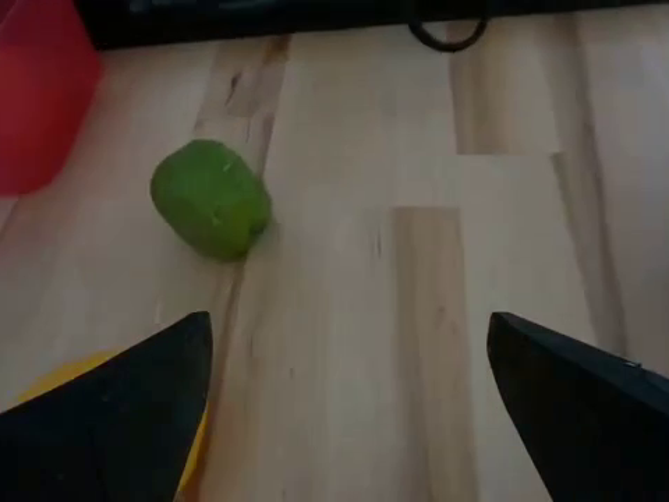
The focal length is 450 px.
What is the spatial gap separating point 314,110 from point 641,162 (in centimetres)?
14.6

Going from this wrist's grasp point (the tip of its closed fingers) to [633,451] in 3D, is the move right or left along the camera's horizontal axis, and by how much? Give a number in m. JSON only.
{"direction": "right", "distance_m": 0.038}

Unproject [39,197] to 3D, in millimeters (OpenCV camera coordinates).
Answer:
(-154, -28, 230)

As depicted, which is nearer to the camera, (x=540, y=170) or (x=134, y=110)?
(x=540, y=170)

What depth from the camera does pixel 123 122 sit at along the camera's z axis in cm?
25.0

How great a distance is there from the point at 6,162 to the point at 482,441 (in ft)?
0.793

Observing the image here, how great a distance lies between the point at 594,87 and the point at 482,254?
103mm

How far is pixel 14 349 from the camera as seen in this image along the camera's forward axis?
0.187 meters

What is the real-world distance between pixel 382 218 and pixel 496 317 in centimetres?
9.2

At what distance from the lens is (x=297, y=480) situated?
0.147 meters

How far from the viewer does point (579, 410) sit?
0.078 m

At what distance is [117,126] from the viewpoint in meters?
0.249

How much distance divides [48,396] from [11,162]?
20.1cm

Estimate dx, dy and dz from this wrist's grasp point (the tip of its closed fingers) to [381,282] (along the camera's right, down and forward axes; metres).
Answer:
(0.012, -0.007, 0.069)

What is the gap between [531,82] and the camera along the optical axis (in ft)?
0.717

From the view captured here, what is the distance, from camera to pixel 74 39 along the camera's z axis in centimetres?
25.2

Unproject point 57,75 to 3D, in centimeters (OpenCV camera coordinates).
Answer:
(-14.9, -9.4, 23.7)

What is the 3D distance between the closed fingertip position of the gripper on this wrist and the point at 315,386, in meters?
0.061

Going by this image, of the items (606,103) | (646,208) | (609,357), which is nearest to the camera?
(609,357)

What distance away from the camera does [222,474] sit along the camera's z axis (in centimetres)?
15.1

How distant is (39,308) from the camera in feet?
0.640

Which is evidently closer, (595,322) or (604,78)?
(595,322)

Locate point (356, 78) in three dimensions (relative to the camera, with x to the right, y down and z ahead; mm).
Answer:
(11, -90, 239)

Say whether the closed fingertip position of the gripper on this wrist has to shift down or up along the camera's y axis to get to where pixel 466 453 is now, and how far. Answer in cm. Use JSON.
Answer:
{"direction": "down", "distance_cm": 4.5}

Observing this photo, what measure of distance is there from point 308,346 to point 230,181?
6.8cm

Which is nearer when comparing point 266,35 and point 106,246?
point 106,246

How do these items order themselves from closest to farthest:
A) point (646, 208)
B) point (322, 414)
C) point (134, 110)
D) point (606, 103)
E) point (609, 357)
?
point (609, 357), point (322, 414), point (646, 208), point (606, 103), point (134, 110)
